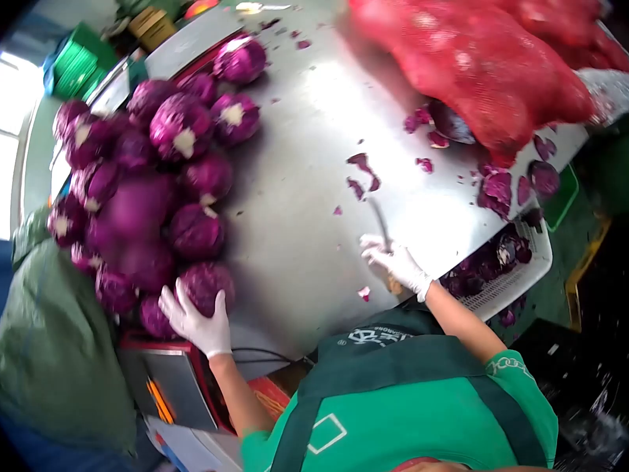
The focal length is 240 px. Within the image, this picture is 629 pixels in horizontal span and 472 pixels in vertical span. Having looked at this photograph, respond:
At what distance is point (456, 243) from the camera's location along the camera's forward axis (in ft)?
1.555

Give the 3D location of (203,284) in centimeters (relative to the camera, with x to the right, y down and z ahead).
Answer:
(-19.5, 8.5, 38.9)

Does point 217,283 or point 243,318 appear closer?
point 217,283

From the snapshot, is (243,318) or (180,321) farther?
(243,318)

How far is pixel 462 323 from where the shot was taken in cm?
32.0

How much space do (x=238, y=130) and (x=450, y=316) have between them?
521 millimetres

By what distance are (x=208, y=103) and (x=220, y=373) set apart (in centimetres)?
54.4

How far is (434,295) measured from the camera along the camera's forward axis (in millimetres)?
376

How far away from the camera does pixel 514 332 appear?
3.180 ft

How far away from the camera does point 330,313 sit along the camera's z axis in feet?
1.590

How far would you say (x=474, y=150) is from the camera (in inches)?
18.18

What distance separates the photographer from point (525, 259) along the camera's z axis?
73.7 centimetres

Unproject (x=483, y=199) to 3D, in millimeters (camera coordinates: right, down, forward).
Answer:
(386, -85, 453)

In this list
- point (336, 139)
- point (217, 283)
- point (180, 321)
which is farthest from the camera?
point (336, 139)

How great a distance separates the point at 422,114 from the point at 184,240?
58.5 cm

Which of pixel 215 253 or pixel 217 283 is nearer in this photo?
pixel 217 283

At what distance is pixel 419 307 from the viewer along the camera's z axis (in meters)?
0.470

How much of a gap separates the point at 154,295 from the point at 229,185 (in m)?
0.273

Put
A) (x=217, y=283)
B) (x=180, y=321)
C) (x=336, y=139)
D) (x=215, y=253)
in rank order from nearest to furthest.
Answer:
(x=180, y=321) < (x=217, y=283) < (x=215, y=253) < (x=336, y=139)

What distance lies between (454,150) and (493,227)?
0.682 feet

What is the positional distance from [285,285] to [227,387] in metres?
0.240

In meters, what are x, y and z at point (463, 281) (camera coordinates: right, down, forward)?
(0.624, 0.193, 0.865)

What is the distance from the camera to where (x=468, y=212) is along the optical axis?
47.4 cm
